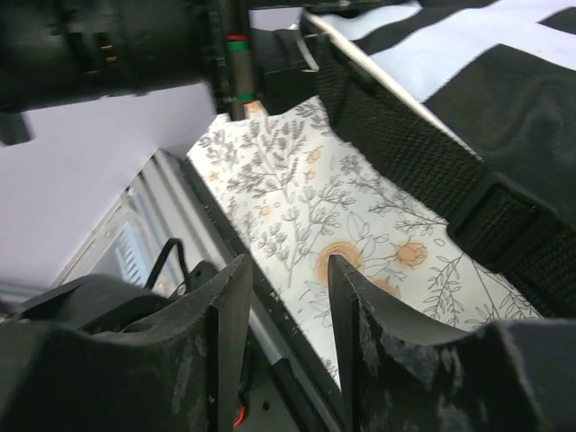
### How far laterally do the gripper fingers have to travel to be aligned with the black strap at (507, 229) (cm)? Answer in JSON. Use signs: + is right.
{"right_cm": 5.5}

